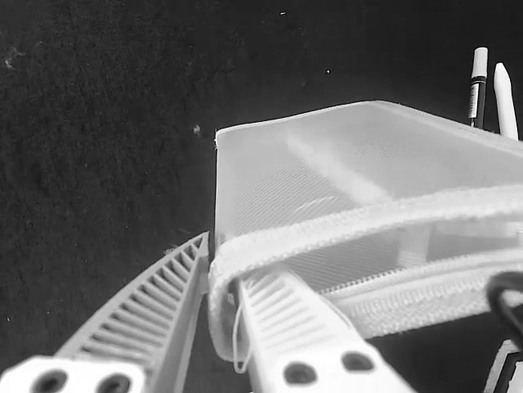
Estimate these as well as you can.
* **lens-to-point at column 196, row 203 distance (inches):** 9
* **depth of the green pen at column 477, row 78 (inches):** 9
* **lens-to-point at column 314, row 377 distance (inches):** 3
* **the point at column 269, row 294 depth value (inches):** 4
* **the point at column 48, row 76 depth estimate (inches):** 8
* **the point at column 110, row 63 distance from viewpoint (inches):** 8
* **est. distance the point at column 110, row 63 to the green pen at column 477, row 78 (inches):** 9
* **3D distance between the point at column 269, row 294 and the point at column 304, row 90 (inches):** 6
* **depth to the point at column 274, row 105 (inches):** 9
